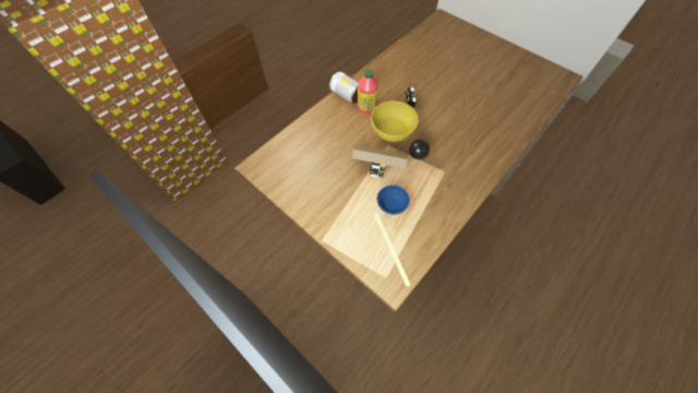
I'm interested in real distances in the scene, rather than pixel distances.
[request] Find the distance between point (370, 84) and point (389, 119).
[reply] 14.7 centimetres
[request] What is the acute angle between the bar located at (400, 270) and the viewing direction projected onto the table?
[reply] 20 degrees
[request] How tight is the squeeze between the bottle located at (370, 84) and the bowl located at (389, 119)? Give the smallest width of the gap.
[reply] 2.6 centimetres
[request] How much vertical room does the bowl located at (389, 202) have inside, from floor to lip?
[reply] 3.3 centimetres
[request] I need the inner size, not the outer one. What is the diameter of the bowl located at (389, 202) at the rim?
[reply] 8.9 centimetres
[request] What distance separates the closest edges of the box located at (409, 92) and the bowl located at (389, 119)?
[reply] 4.8 centimetres
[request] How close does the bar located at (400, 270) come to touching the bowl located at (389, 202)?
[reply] 2.1 centimetres
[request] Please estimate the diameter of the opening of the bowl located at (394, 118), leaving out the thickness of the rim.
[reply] 15.2 centimetres
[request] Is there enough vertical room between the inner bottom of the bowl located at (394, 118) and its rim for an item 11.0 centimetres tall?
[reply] No
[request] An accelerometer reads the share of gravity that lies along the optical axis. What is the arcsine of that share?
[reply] 61 degrees
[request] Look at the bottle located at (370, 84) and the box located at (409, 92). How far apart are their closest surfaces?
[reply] 11.3 centimetres
